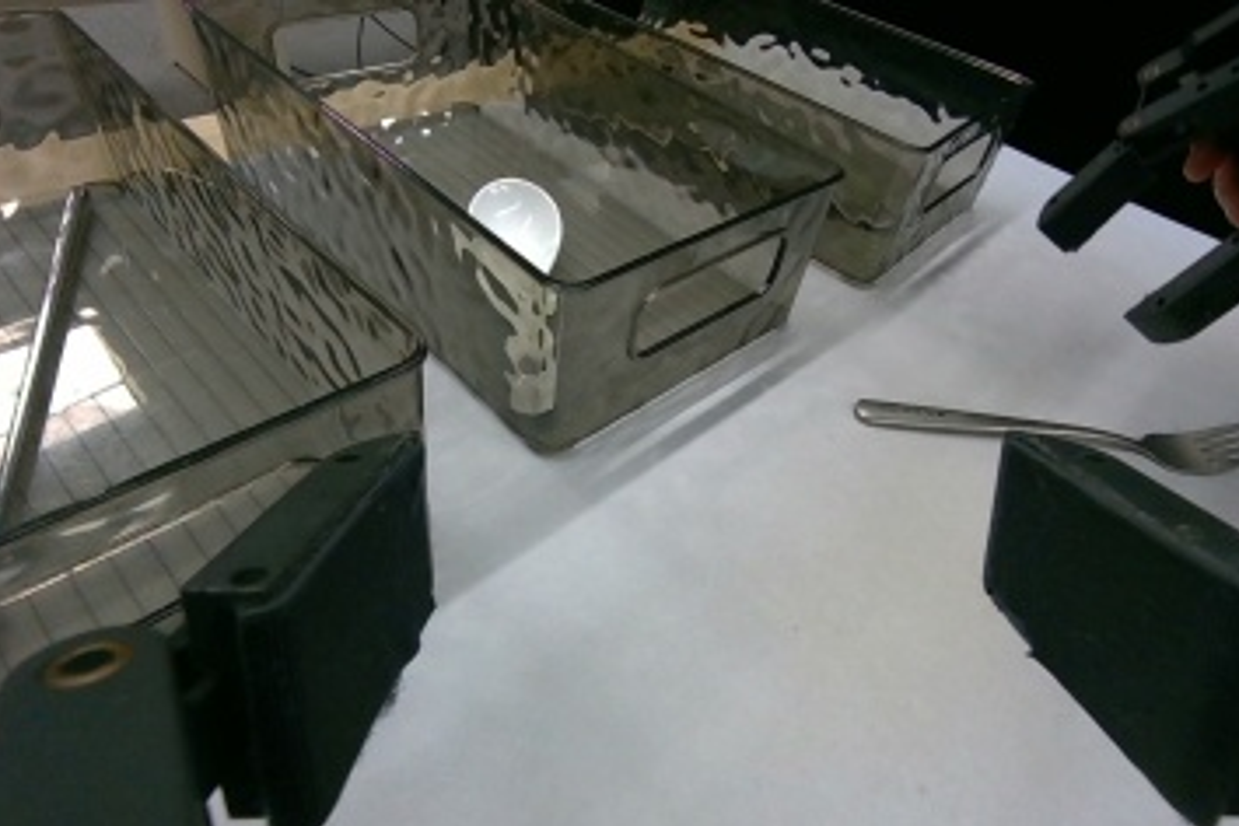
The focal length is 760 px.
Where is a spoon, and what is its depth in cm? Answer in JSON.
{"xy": [512, 204], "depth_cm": 35.0}
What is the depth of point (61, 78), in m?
0.314
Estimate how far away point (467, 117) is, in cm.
45.2
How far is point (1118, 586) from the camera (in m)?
0.075
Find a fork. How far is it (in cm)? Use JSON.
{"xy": [1226, 446], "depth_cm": 34.2}
